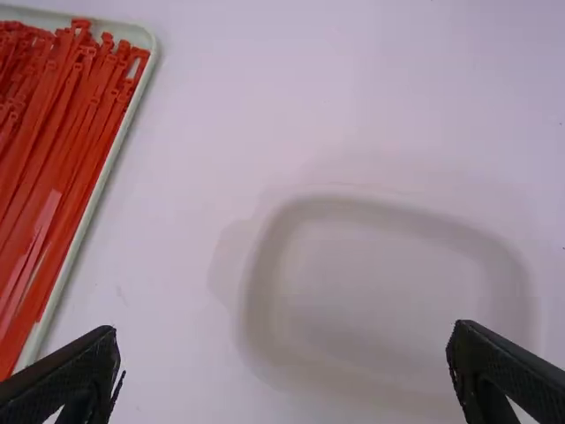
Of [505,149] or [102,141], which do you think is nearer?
[505,149]

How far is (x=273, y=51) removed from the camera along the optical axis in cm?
33.3

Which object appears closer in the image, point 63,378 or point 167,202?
point 63,378

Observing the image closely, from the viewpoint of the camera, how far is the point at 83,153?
31.4 centimetres

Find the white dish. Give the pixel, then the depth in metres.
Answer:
(380, 291), 0.264 metres

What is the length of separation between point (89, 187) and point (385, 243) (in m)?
0.259

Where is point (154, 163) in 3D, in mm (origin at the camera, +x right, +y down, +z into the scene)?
(-118, -47, 314)

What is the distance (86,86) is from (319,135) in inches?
8.98

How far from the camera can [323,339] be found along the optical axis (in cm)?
26.0

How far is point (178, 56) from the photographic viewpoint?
1.125 ft

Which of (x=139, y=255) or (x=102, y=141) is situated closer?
(x=139, y=255)

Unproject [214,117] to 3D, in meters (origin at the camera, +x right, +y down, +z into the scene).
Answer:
(-0.064, -0.092, 0.320)

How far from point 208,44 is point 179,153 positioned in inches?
4.69

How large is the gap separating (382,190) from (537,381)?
23.0 centimetres

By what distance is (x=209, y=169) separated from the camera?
1.007 feet

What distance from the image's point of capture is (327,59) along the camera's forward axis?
32.5cm

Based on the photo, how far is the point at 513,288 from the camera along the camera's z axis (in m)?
0.238

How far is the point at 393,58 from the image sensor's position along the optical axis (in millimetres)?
318
